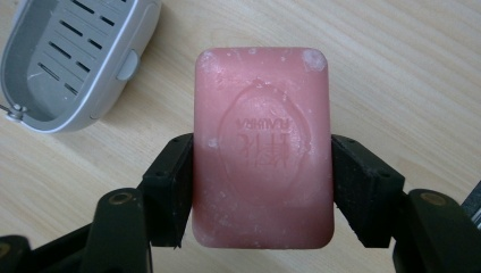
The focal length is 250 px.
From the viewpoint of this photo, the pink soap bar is 0.086 m away.
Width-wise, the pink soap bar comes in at 0.049 m.
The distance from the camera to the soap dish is 0.161 m.
